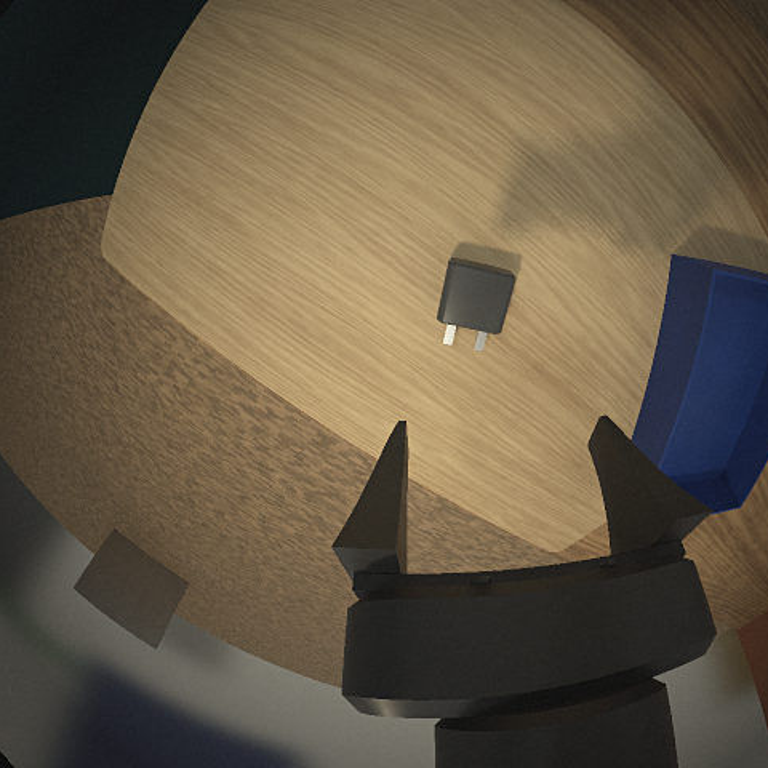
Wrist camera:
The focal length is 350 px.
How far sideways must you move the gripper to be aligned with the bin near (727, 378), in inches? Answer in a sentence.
Seen from the wrist camera, the bin near (727, 378) is offset from the fingertips by 9.8 in right.
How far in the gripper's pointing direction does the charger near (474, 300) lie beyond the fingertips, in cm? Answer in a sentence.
The approach-axis offset between the TCP and the charger near (474, 300) is 11.4 cm.
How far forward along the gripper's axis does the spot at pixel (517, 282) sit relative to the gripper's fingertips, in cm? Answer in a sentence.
In the pointing direction, the distance still to close between the jaws and the spot at pixel (517, 282) is 13.7 cm.
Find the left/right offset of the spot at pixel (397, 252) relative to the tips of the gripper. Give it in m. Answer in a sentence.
Measured sideways from the fingers, the position of the spot at pixel (397, 252) is 0.049 m left.
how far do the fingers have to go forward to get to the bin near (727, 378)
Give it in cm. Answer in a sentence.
In the gripper's forward direction, the gap from the tips to the bin near (727, 378) measures 10.3 cm.
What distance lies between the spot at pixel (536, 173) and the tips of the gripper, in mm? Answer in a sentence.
The spot at pixel (536, 173) is located 175 mm from the end effector's fingertips.
